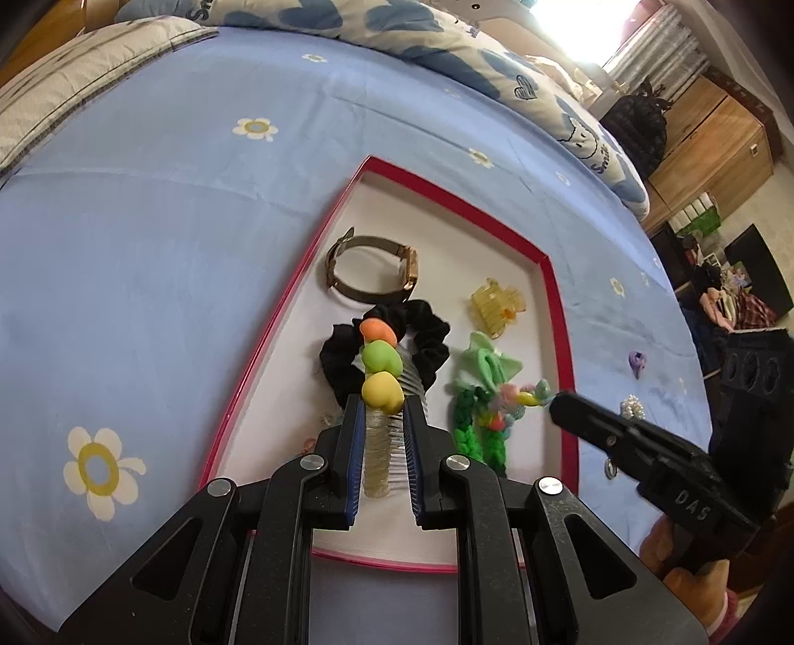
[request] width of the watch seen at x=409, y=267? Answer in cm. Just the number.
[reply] 6.1
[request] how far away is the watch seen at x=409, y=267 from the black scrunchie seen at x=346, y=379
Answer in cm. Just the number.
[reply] 8.7
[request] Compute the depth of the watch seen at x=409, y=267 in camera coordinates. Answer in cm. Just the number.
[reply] 19.6
